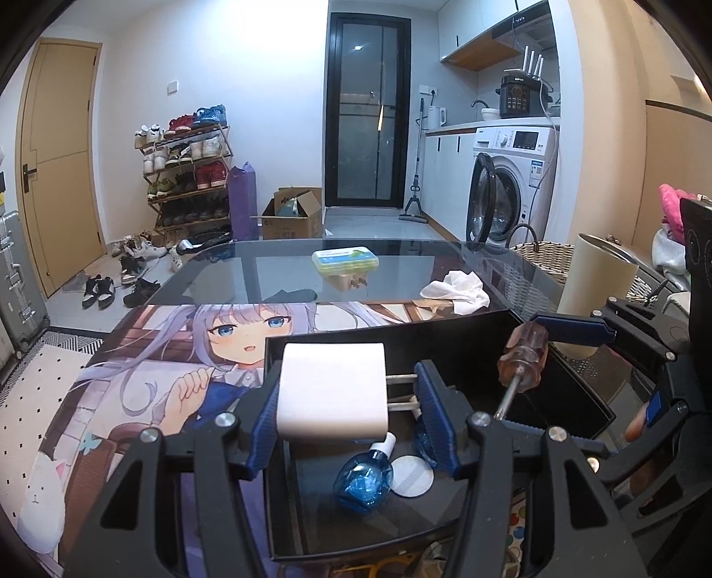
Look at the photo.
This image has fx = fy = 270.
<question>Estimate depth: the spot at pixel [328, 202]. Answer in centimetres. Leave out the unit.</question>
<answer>252.4</answer>
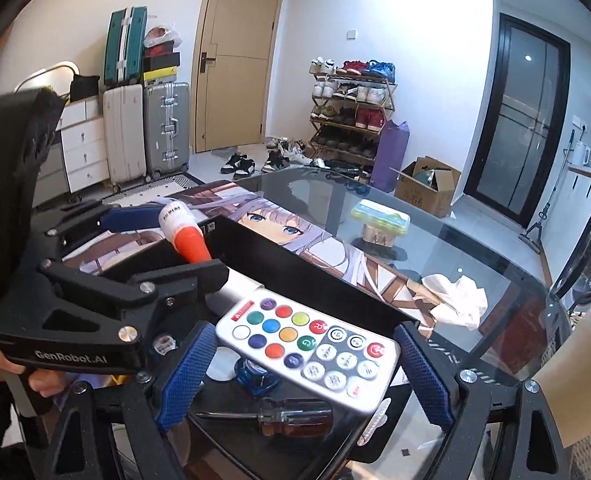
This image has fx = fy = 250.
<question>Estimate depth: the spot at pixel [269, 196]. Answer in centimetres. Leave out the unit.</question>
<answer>43.1</answer>
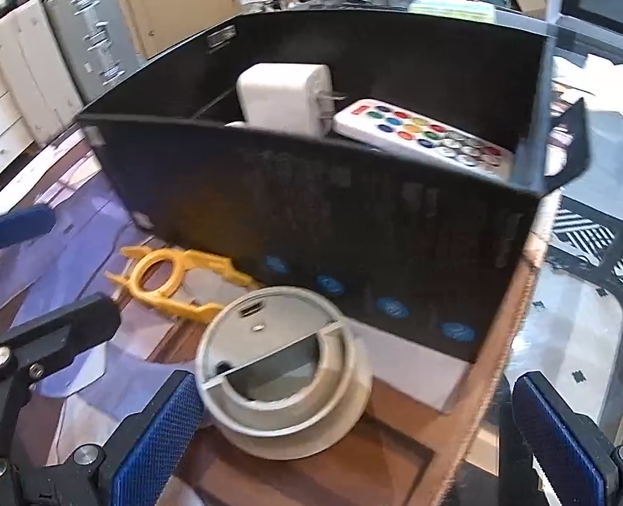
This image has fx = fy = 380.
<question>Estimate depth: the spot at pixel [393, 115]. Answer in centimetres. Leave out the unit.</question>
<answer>17.7</answer>
